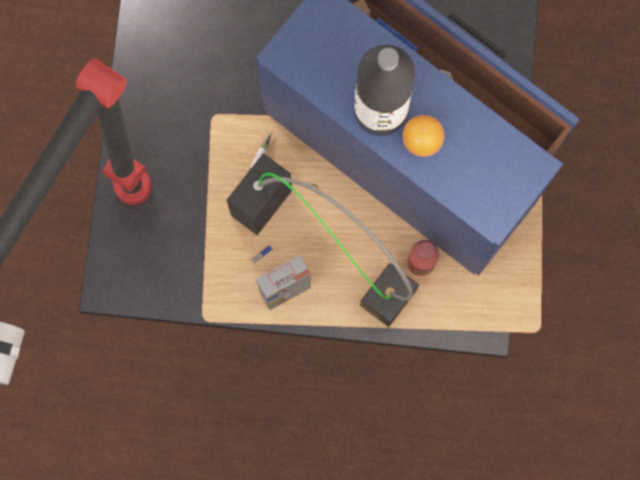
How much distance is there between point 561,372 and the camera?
12.351 ft

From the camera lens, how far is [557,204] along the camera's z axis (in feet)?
12.577

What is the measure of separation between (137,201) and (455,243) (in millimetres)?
596

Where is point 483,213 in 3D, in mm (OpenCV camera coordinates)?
(269, -44, 2634)

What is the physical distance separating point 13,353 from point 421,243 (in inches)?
29.00

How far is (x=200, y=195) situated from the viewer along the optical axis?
2.991m

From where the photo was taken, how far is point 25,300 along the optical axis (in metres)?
3.795

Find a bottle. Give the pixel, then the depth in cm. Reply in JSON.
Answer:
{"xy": [383, 89], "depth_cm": 240.9}

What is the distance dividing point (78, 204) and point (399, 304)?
1.213 metres

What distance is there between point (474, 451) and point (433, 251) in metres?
1.028

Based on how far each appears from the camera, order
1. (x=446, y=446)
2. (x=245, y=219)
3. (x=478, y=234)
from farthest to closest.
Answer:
(x=446, y=446), (x=245, y=219), (x=478, y=234)

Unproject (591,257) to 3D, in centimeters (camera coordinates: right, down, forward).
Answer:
(64.6, 4.2, 381.1)

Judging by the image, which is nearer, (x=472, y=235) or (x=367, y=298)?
(x=472, y=235)

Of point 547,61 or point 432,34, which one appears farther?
point 547,61

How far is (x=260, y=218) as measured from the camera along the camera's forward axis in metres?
2.868

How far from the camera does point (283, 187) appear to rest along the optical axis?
112.89 inches

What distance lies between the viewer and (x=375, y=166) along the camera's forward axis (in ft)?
9.008

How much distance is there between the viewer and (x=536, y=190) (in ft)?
8.662
